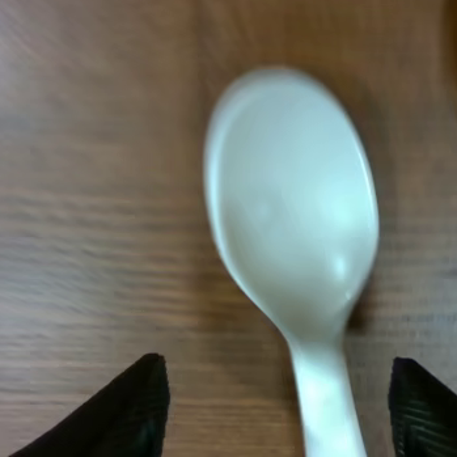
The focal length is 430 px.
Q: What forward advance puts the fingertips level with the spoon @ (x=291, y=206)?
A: 0.005 meters.
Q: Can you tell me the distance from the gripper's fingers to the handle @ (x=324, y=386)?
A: 0.015 meters.
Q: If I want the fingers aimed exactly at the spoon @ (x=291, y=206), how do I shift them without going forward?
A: Right: 0.003 meters, up: 0.039 meters.
